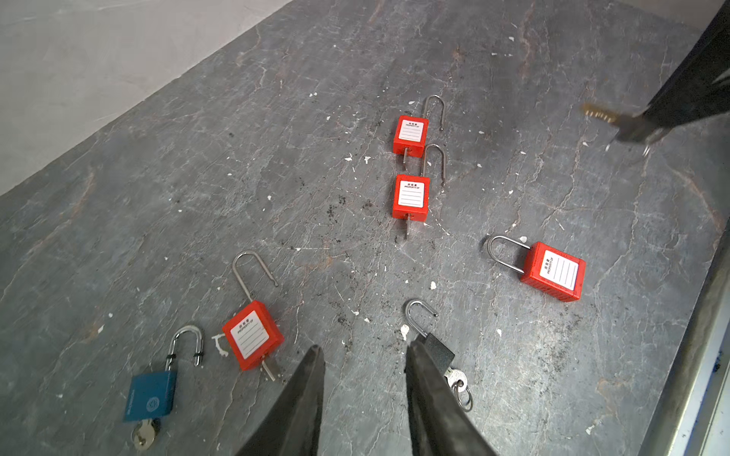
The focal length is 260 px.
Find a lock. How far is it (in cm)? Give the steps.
Position in the image: (553, 273)
Edges: (528, 283), (544, 244)
Span in the image = √((544 − 528)² + (283 − 244)²) = 42 px
Real span ≈ 4.1 cm
Depth = focal length × real span / span in the image = 260 × 4.1 / 42 = 25.4 cm
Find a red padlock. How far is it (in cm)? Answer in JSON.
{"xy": [254, 336], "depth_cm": 23.9}
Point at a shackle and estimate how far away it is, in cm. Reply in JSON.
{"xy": [188, 328], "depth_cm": 26.0}
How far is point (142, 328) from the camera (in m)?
0.270
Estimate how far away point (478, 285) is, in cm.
26.5
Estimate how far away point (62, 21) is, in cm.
32.7
